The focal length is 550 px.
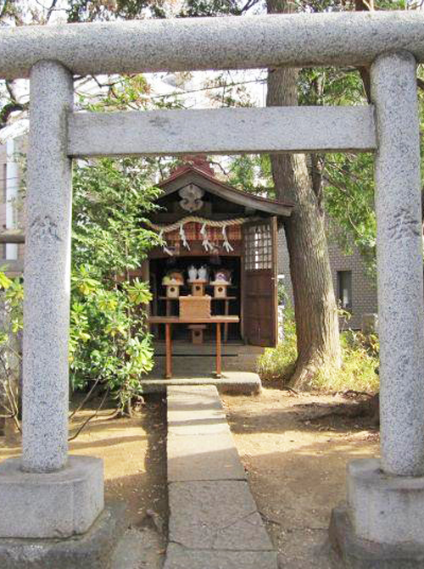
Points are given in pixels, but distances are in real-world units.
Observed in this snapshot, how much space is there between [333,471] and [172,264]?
6.05 metres

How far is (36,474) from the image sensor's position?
3701 mm

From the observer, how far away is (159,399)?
28.3ft

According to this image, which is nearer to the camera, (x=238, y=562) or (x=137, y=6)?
(x=238, y=562)

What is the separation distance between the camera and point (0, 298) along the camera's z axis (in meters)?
6.80

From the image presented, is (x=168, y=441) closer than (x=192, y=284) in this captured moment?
Yes

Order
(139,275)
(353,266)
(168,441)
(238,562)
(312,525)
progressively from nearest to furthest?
(238,562) < (312,525) < (168,441) < (139,275) < (353,266)

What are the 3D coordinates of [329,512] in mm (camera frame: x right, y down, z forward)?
(990, 1922, 4641)

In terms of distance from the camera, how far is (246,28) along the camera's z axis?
3.85 metres

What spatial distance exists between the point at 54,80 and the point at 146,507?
3.57 meters

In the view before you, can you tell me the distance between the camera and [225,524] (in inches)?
160

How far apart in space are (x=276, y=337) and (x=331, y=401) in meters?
1.35

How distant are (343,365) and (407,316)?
6.49 m

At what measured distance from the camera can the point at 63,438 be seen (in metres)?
3.79

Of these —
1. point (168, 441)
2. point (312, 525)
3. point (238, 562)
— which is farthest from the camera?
point (168, 441)

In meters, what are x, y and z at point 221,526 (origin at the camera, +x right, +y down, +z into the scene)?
(0.07, 1.77, 4.04)

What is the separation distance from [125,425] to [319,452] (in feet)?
8.80

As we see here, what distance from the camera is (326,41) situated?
3.85m

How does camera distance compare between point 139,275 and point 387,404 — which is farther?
point 139,275

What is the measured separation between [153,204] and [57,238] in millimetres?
4628

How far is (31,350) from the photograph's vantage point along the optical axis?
3773 mm

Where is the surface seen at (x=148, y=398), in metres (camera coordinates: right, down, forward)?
(-0.99, 1.79, 8.66)

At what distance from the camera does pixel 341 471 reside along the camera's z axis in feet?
18.2
